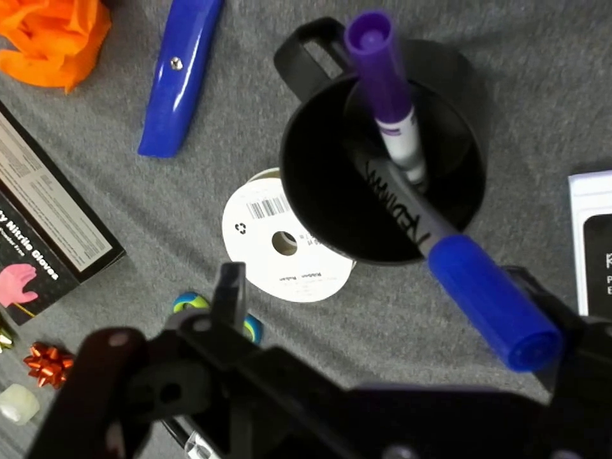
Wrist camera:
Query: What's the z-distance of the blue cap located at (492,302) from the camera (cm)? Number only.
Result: 14.1
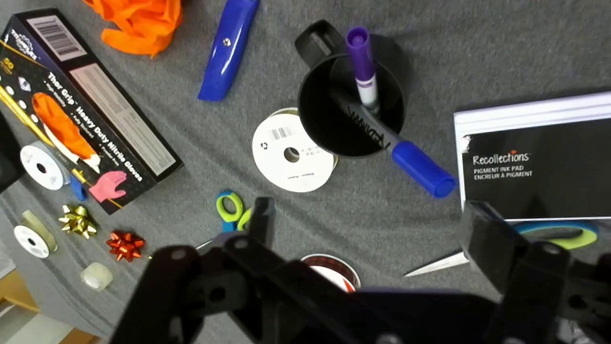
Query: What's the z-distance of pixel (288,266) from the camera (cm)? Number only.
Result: 9.6
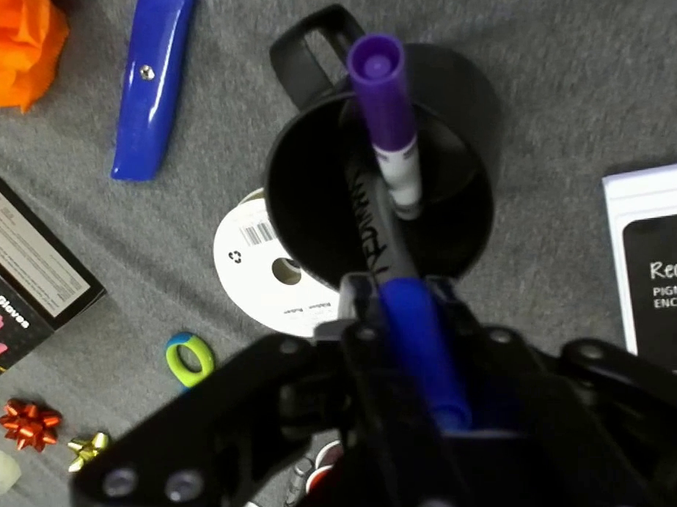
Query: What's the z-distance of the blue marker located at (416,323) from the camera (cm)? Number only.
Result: 14.4
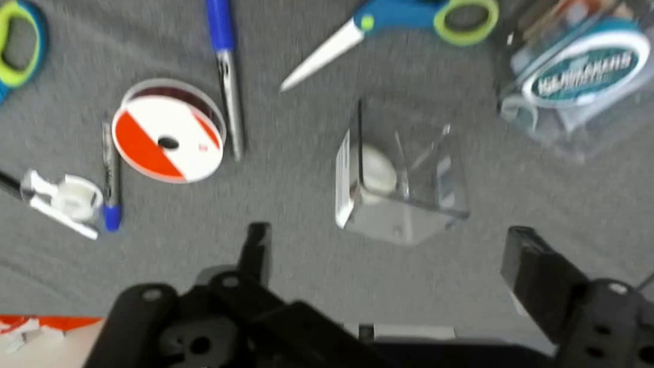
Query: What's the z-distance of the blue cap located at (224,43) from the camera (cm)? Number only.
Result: 33.7
